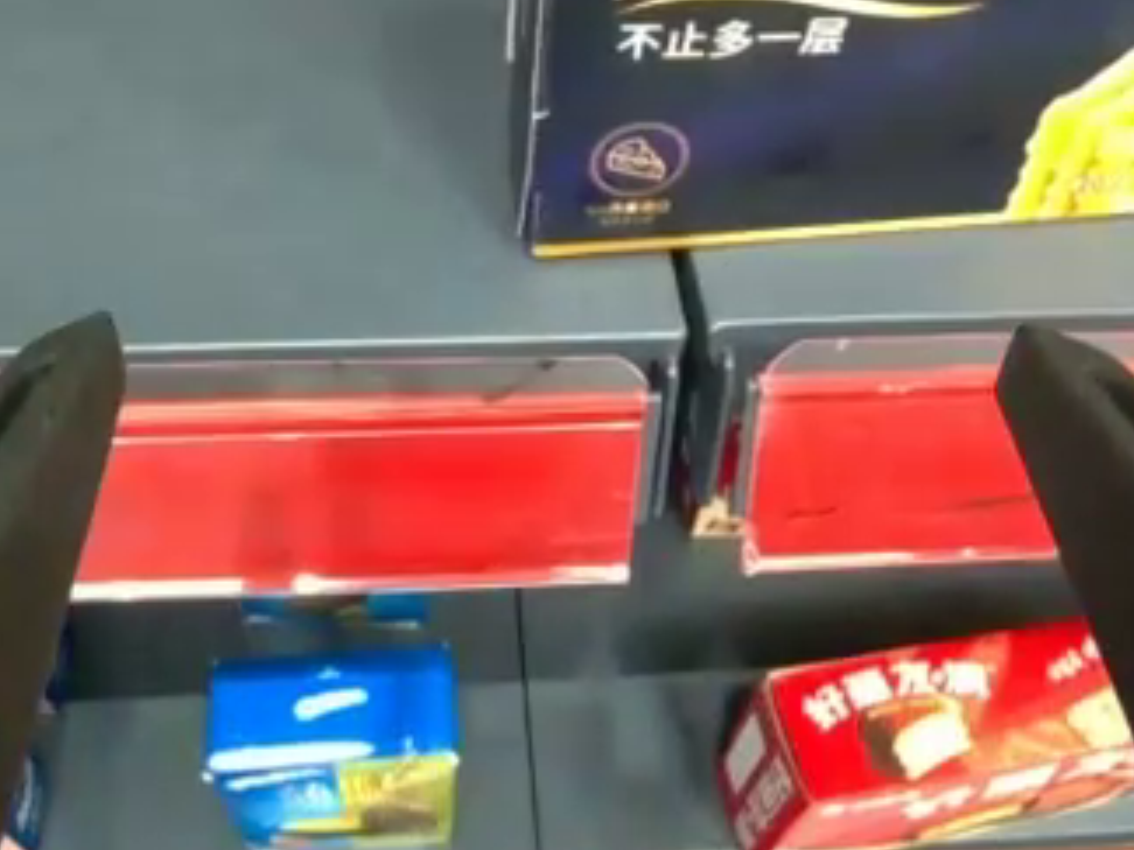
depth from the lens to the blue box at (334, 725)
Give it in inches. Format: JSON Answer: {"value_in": 16.8}
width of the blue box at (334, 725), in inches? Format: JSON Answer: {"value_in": 3.7}
